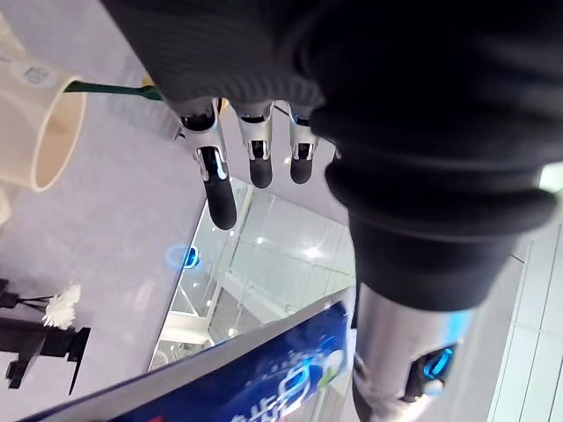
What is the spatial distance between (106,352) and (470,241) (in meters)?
0.655

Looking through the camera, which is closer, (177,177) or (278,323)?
(278,323)

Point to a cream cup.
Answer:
[39, 122]

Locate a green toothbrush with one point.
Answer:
(106, 87)

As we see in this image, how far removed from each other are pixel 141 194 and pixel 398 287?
0.548 meters

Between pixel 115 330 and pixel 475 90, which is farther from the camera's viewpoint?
pixel 115 330

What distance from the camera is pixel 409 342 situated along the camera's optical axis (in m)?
0.089

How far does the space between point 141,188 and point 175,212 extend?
0.253 ft

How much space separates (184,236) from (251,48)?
552 millimetres

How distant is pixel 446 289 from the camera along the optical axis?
0.075 m

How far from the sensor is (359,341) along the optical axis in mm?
106

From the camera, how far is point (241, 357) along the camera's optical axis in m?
0.116

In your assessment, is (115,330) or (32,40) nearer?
(32,40)

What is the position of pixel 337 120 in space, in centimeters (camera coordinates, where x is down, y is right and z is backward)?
(-2.4, 1.1, -6.4)

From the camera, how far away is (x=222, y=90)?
8.8 cm

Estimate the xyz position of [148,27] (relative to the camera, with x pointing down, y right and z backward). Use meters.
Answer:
(-0.049, -0.036, -0.068)

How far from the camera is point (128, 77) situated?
0.489m

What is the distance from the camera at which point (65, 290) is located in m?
0.475

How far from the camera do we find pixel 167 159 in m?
0.537
